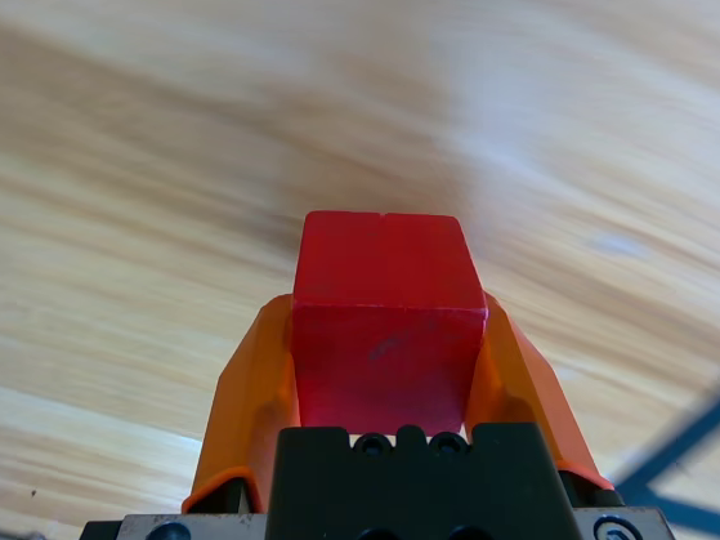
- Looking at this photo, is the red cube at (379, 322) farther from the camera than the spot at pixel (372, 155)? (Y/N)
- N
- Work out whether the spot at pixel (240, 423) or the spot at pixel (600, 357) is the more distant one.
- the spot at pixel (600, 357)
- i need the depth for the spot at pixel (332, 241)
Don't use digits.
- one hundred twenty millimetres
- Measure the straight-line distance from the spot at pixel (332, 241) to the red cube at (379, 322). Don't use digits.
- twenty-five millimetres
- Estimate how far from the lens the spot at pixel (714, 303) is. Don't use digits.
- one hundred seventy-two millimetres
- What distance separates the spot at pixel (228, 503) from the camera? Don't use digits.
- eighty-one millimetres
